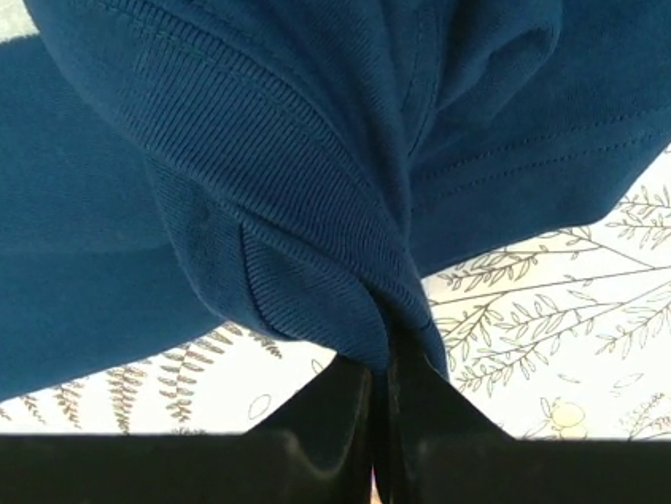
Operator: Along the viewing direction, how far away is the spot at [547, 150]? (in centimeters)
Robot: 15.9 centimeters
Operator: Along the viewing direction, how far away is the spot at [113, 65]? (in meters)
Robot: 0.114 meters
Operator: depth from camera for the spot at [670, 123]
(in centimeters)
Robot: 15.0 centimeters
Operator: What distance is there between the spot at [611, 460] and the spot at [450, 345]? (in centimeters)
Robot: 16.0 centimeters
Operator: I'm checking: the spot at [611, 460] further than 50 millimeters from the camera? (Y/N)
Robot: N
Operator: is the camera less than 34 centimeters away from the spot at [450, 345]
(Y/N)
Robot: Y
